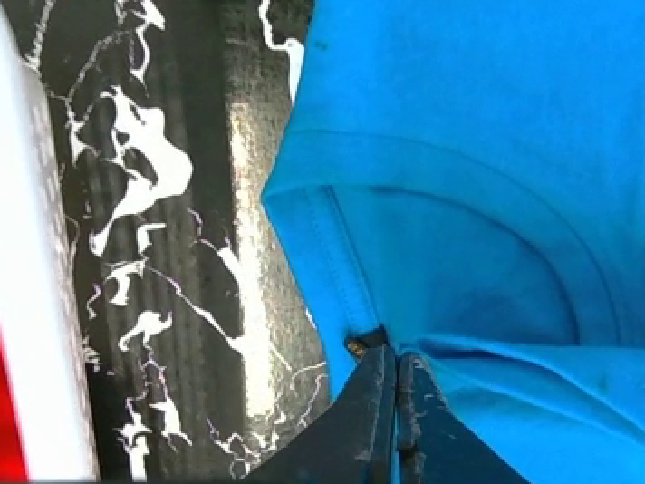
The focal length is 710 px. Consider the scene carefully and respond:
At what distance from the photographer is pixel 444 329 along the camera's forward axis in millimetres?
252

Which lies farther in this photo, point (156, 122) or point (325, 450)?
point (156, 122)

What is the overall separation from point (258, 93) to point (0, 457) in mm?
152

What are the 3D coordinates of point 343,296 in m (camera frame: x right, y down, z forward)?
(0.008, 0.019, 0.247)

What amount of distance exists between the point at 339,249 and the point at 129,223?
0.244 feet

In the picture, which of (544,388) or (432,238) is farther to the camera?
(432,238)

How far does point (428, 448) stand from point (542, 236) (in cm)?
16.9

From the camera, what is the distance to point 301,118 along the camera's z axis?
234 millimetres

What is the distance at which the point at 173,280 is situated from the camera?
0.262 metres

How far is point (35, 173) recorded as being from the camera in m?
0.144

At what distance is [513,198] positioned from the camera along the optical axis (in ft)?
0.788

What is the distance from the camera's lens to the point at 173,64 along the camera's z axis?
0.240 metres

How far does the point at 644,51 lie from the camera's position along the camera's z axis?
22.6cm

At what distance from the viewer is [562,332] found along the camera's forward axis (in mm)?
254

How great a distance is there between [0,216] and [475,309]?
0.161 m

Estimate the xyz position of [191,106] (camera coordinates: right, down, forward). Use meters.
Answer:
(-0.043, -0.045, 0.244)

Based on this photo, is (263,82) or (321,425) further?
(263,82)

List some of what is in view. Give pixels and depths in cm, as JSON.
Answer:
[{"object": "collar", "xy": [423, 227], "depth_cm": 24.4}]
